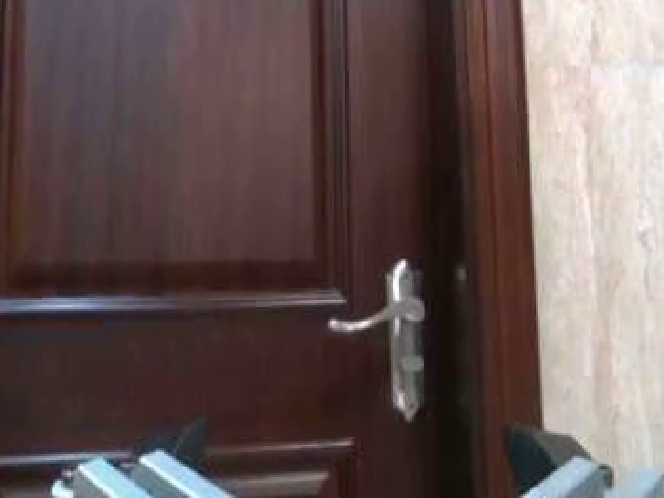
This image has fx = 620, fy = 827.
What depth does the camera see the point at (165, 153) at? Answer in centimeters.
76.4
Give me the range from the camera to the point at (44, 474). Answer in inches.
27.8
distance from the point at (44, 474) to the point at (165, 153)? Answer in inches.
12.2
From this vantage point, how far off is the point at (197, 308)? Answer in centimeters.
75.0
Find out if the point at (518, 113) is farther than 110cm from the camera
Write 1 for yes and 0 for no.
0
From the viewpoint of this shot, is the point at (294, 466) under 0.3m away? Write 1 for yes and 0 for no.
0
